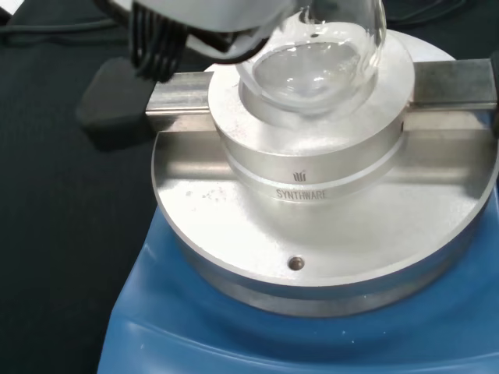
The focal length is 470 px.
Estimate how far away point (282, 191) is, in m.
0.18
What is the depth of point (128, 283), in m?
0.21
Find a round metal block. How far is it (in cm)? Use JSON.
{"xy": [348, 255], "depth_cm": 16.7}
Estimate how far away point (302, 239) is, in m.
0.17
